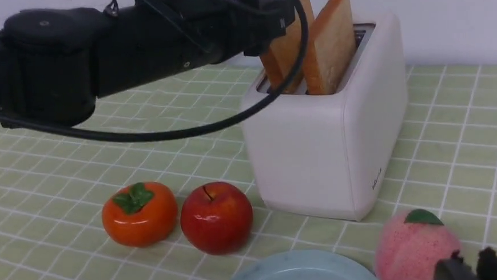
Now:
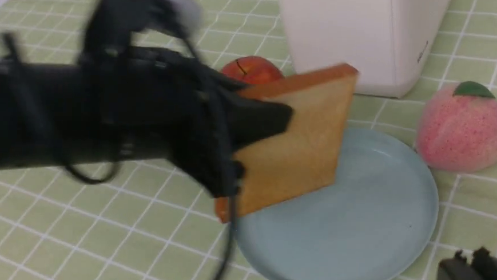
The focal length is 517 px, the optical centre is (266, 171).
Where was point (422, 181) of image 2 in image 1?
out of view
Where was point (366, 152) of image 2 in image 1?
[329, 274]
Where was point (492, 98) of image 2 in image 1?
[440, 225]
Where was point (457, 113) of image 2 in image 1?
[409, 240]
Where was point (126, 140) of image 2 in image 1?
moved
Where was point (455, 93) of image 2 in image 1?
[406, 221]
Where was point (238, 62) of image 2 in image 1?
[205, 188]
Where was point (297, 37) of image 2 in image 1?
[260, 166]
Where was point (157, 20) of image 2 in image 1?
moved
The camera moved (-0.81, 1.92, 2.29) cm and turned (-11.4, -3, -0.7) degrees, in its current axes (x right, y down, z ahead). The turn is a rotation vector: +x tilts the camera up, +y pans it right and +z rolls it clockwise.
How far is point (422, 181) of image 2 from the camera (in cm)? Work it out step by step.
In image 1: out of view, so can't triangulate
Estimated depth ≈ 47.7 cm
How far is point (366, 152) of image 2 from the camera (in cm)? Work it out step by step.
In image 1: (329, 274)
Lens distortion: small
Without the rotation = (329, 274) rotated by (11.4, 3, 0.7) degrees = (355, 171)
Disparity in y = 171 − 152 = 19 px
Pixels from centre = 171 − 171 = 0 px
Depth = (focal length × move down − pixels from centre × move ahead) ÷ disparity = (517 × 1.92 − 0 × 2.29) ÷ 19 = (992.64 − 0) ÷ 19 = 992.64 ÷ 19 = 52.2 cm
